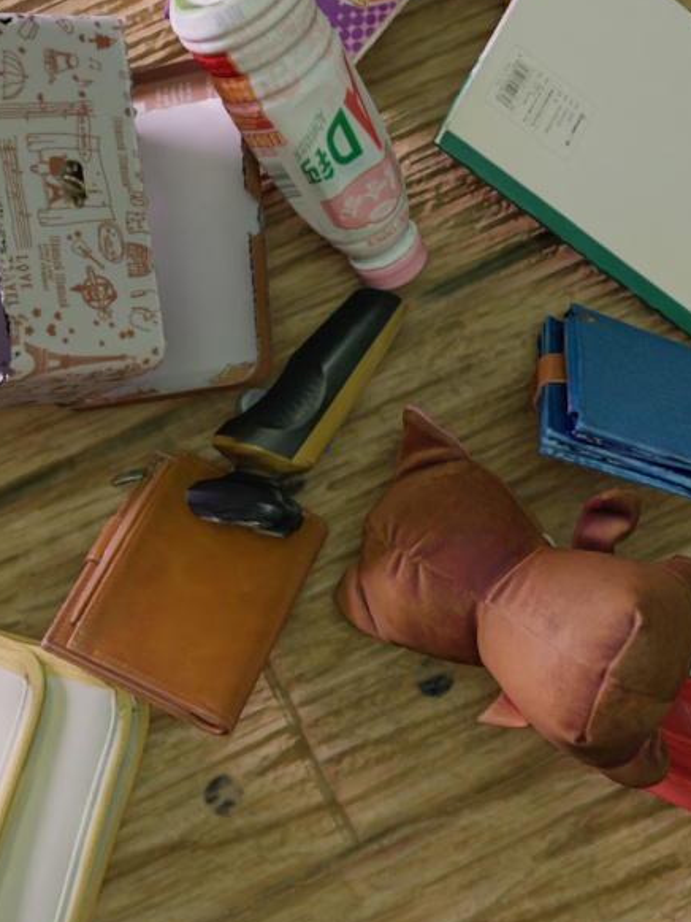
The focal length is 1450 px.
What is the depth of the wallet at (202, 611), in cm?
74.9
